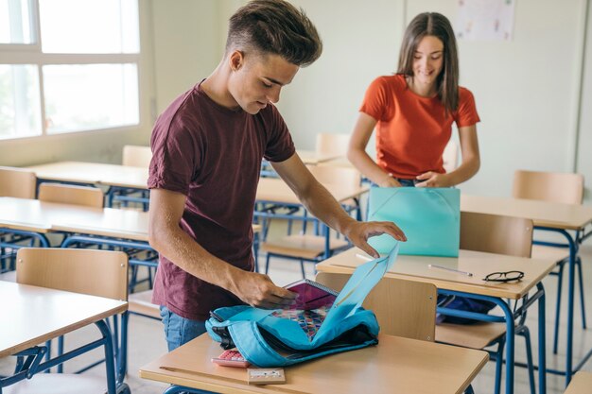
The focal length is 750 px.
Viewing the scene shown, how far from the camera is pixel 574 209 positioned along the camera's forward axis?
374 cm

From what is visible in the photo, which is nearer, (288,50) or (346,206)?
(288,50)

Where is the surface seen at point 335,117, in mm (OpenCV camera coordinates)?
(350, -708, 6664)

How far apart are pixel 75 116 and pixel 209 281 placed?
13.6 feet

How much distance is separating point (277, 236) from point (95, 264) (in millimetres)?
3741

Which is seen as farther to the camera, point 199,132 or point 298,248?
point 298,248

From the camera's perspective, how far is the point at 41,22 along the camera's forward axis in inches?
196

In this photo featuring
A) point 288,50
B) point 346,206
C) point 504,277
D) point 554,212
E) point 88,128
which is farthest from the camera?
point 88,128

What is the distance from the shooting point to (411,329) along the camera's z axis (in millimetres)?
2135

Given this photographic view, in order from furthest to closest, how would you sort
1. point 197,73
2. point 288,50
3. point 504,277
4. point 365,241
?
point 197,73 > point 504,277 > point 365,241 > point 288,50

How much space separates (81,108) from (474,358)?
4356mm

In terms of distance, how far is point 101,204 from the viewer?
3.75 meters

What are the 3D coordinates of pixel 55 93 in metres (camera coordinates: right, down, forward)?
(-1.68, -0.73, 5.22)

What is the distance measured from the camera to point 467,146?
3.13 metres

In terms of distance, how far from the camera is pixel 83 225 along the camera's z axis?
3.45 m

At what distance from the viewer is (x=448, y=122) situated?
10.1ft

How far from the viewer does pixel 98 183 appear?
4.58 m

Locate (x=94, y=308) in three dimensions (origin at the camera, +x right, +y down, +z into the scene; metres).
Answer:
(-0.59, 0.32, 2.17)

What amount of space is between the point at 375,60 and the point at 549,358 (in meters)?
3.40

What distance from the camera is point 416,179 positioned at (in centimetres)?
305

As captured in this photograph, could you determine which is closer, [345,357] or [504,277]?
[345,357]

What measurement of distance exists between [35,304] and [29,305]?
2 cm

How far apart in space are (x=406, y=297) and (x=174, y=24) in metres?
4.59
